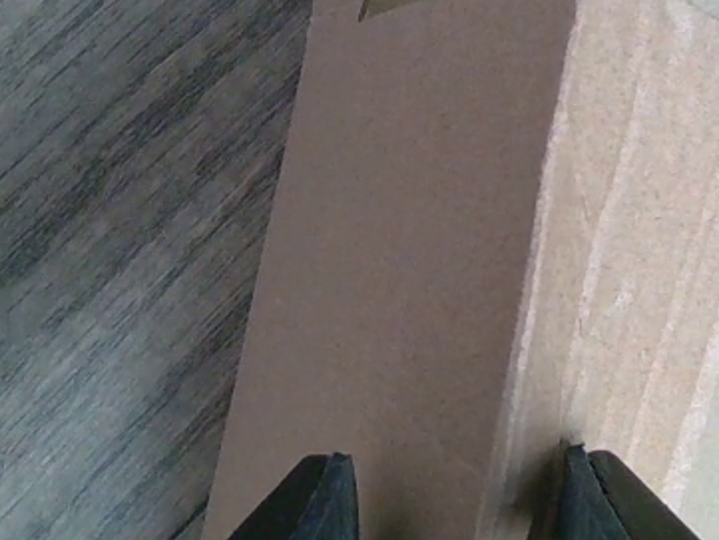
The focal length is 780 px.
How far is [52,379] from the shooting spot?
15.7 centimetres

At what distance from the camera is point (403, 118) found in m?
0.106

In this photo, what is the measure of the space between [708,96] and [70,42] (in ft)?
0.379

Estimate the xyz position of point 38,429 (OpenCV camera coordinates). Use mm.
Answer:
(-60, 30, 158)

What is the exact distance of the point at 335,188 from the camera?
0.417ft

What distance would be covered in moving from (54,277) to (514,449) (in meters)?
0.103

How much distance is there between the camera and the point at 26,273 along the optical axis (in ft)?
0.504

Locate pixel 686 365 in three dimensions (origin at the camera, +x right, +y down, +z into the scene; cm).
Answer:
(4.2, 1.2, 9.6)

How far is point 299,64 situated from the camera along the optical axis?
160mm

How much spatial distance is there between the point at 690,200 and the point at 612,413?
2.7cm

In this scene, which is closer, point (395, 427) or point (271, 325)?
point (395, 427)

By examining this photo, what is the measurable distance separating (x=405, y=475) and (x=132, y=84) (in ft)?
0.315

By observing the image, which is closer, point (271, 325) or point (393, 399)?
point (393, 399)

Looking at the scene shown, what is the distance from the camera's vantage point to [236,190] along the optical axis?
16.1 centimetres

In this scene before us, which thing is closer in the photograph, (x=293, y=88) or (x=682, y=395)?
(x=682, y=395)

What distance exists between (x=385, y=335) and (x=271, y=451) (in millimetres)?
44

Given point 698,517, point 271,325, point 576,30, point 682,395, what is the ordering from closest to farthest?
1. point 576,30
2. point 682,395
3. point 271,325
4. point 698,517

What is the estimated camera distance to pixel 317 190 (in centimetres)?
13.5

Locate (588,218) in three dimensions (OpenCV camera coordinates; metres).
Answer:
(0.025, -0.006, 0.083)

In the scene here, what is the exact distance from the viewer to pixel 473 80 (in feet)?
0.295

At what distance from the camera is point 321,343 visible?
12.5 centimetres

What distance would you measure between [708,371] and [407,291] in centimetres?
4.0

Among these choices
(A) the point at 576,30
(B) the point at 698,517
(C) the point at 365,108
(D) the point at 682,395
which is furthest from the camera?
(B) the point at 698,517
